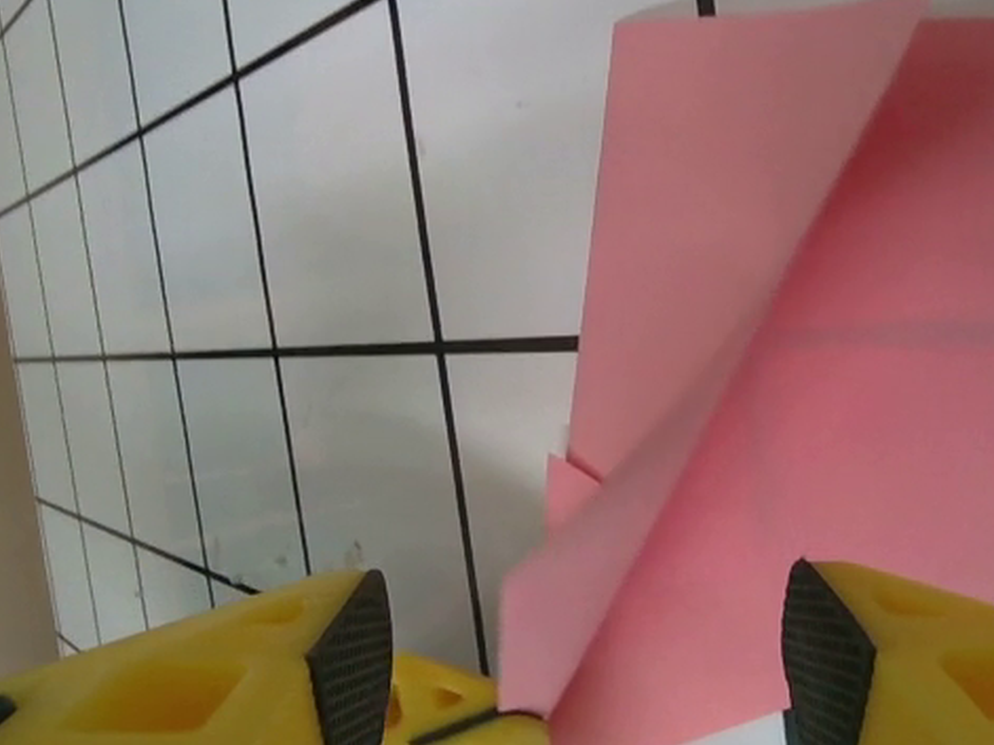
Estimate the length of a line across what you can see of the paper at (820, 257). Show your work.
True size ≈ 14.7 cm
Endpoints: (725, 727), (872, 0)
Size in the image = √((872 - 725)² + (727 - 0)²) = 742 px
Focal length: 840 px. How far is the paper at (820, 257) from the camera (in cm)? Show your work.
Depth = focal length × true size / size in the image = 840 × 14.7 / 742 = 16.6 cm
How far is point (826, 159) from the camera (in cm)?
14.7
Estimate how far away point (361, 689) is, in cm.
8.4
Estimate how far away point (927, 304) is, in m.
0.14
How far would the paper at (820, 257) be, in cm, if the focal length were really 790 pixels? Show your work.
Depth = focal length × true size / size in the image = 790 × 14.7 / 742 = 15.7 cm
